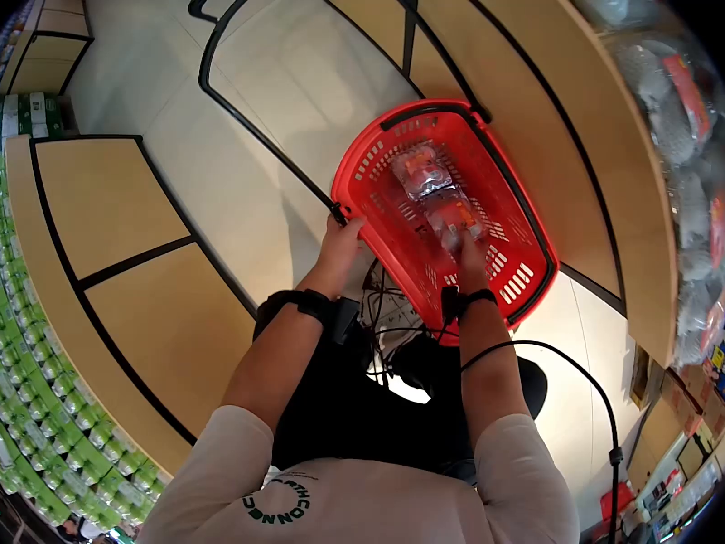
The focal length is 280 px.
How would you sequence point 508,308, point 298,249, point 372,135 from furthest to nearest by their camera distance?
point 298,249, point 508,308, point 372,135

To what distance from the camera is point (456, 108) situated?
414 millimetres

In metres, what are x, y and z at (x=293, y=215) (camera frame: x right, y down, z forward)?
(-0.223, -0.185, 0.871)

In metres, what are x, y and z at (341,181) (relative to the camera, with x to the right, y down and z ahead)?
(-0.036, -0.163, 0.482)

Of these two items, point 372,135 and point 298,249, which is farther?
point 298,249

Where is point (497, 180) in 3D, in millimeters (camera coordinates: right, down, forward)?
(269, -181, 486)

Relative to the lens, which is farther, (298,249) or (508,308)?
(298,249)

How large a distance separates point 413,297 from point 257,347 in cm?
30.1

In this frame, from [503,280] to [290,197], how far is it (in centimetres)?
67.1

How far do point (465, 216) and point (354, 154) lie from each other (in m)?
0.298

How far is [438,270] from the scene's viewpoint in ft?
2.602

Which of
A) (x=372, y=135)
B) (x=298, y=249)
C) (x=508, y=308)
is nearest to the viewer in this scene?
(x=372, y=135)

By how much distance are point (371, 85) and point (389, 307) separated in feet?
2.340

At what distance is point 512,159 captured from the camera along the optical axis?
0.422m

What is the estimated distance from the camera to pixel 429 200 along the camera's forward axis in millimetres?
728

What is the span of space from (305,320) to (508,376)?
0.300m

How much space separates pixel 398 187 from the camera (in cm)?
79.3

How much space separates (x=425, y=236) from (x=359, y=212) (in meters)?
0.381

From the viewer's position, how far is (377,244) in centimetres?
51.9

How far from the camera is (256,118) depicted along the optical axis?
744 millimetres

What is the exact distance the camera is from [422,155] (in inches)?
23.77

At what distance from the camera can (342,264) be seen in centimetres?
43.4
